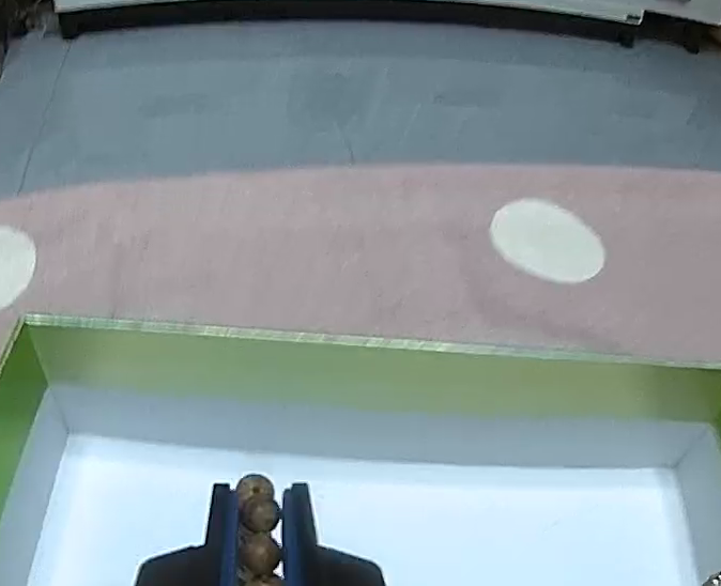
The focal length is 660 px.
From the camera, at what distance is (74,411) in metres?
0.23

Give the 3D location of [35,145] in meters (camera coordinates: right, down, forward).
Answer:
(-0.634, -0.304, 1.172)

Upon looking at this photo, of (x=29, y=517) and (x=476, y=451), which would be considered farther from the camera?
(x=476, y=451)

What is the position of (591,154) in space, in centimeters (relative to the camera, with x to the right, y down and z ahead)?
(51.4, -30.5, 137.0)

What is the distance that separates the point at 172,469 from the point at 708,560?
22.6 cm

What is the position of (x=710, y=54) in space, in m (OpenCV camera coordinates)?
(1.314, -0.877, 2.060)

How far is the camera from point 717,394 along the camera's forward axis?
0.765 feet

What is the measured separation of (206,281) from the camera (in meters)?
0.32

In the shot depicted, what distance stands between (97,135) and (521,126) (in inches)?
35.47

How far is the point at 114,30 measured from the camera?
1.56 m

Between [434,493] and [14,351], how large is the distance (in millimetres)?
168

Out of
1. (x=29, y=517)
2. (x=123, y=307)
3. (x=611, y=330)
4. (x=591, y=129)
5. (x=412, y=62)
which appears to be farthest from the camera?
(x=412, y=62)

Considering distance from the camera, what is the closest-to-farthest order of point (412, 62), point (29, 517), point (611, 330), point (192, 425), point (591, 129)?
point (29, 517) → point (192, 425) → point (611, 330) → point (591, 129) → point (412, 62)

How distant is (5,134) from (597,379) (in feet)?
4.30

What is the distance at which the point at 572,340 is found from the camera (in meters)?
0.33

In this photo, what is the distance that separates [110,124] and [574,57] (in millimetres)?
1291

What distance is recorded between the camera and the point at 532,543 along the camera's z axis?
24.3 centimetres

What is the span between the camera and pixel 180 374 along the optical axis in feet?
0.72

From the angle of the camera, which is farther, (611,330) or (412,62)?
(412,62)

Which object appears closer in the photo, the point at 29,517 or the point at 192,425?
the point at 29,517

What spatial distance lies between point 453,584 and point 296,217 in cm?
21.5

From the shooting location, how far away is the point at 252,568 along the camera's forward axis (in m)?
0.11

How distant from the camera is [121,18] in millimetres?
1534
